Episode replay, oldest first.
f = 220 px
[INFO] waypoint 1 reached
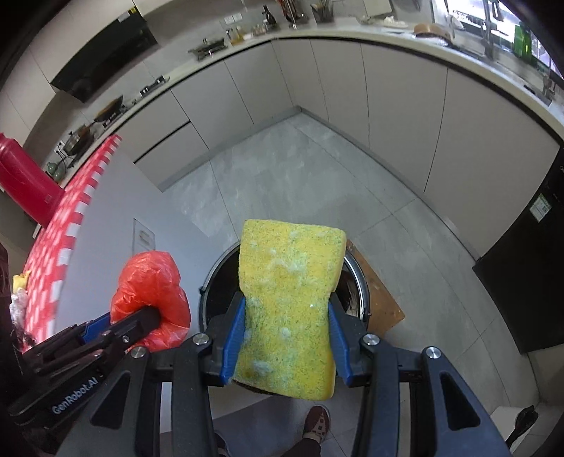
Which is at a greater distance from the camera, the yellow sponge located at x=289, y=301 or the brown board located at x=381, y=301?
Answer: brown board
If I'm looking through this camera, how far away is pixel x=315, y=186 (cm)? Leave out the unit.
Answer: 125.0
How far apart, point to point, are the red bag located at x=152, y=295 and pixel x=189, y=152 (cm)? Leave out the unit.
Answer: 180.9
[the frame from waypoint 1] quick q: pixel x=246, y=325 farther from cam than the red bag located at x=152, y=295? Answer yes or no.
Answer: no
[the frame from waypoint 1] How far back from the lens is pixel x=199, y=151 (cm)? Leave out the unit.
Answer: 162.6
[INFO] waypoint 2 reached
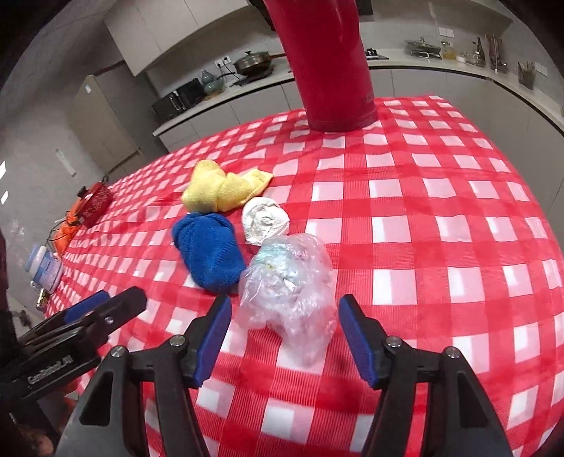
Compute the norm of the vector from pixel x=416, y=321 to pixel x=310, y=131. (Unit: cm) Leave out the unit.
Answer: 32.6
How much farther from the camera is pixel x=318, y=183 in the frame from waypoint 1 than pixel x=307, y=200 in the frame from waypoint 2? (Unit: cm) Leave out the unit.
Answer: 101.9
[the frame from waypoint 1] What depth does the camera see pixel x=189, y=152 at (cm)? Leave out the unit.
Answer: 159.1
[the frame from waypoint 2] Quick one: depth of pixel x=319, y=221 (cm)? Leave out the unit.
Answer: 20.8
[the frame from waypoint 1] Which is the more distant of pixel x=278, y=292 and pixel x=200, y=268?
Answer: pixel x=200, y=268
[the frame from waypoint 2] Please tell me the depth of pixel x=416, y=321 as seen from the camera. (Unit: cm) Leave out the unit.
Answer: 12.5
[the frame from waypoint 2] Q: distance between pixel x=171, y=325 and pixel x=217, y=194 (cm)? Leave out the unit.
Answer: 15.9
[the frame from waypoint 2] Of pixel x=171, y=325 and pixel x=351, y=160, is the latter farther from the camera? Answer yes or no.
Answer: yes
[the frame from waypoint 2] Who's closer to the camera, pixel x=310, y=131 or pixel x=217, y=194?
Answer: pixel x=217, y=194
